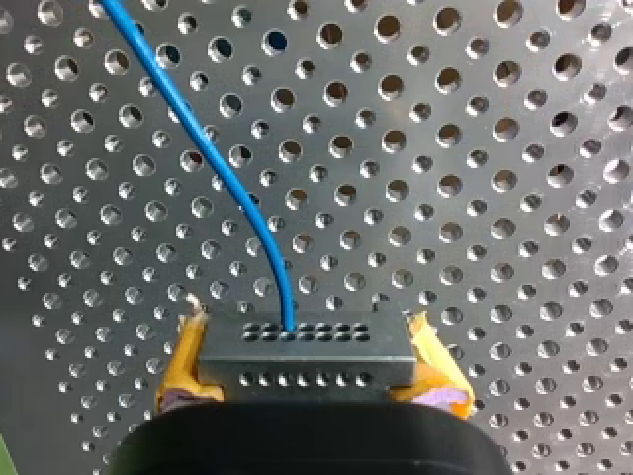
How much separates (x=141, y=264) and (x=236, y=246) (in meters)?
0.044

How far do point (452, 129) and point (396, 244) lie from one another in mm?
51

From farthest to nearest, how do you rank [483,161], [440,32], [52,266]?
[52,266], [483,161], [440,32]

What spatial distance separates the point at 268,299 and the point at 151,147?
82 mm

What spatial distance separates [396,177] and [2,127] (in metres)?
0.158

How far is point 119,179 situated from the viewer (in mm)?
243

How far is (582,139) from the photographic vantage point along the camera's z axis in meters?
0.224

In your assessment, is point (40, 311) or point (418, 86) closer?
point (418, 86)

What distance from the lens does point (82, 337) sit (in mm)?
280

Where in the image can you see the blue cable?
[210,149]

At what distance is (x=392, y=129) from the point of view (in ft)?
0.756

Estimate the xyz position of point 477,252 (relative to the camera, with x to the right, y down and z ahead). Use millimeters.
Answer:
(67, 6, 250)

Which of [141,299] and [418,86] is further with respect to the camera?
[141,299]

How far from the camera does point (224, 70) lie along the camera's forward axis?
0.724ft

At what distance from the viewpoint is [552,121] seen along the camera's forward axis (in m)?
0.228

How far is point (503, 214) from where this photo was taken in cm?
23.8

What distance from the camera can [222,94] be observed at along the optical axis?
22.5cm

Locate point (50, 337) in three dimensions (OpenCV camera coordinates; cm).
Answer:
(-12.8, 4.8, 28.2)
